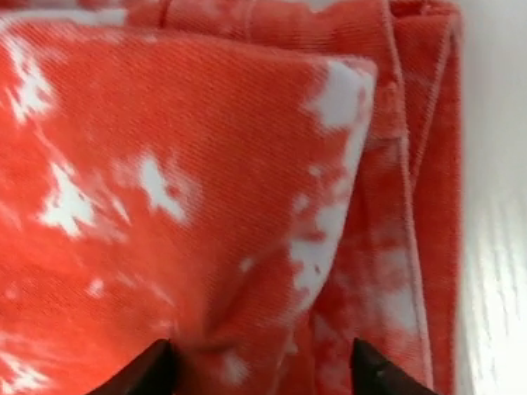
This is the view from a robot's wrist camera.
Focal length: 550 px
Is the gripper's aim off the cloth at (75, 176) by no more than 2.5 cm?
No.
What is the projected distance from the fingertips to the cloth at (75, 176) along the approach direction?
27 mm.
